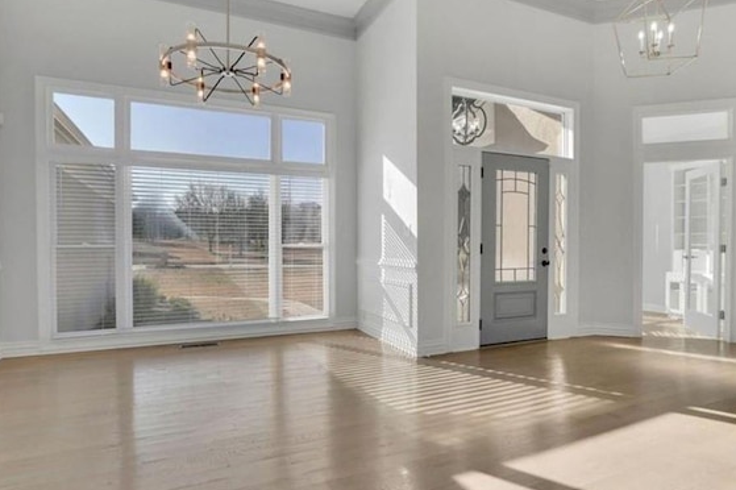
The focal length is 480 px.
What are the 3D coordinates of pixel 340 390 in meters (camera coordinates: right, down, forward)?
(-0.22, 1.18, 3.86)

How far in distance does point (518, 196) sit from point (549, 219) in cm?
54

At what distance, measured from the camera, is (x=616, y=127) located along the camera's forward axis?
597 cm

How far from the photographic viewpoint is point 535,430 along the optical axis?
3.03m

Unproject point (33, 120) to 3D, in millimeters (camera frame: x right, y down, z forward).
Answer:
(-3424, -1274, 4986)

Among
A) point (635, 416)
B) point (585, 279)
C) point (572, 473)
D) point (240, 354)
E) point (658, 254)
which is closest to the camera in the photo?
point (572, 473)

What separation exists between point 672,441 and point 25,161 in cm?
608

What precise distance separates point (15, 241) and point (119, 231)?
943 mm

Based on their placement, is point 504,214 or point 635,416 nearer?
point 635,416

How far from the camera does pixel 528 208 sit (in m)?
5.75

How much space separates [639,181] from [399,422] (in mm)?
4562

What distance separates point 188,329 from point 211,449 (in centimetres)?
319

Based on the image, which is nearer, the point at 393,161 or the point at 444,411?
the point at 444,411

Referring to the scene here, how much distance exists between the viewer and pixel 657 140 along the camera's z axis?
597 cm

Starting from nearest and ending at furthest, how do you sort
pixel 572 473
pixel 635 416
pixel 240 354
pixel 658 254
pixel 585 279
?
1. pixel 572 473
2. pixel 635 416
3. pixel 240 354
4. pixel 585 279
5. pixel 658 254

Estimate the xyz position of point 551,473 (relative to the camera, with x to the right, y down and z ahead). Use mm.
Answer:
(948, 1182, 2447)

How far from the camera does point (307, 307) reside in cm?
632

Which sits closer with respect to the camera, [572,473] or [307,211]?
[572,473]

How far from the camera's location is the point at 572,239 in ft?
19.6

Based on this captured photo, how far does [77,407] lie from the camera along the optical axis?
348cm

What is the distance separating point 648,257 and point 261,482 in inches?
315

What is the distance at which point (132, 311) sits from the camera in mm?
5436

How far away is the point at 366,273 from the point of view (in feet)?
20.5
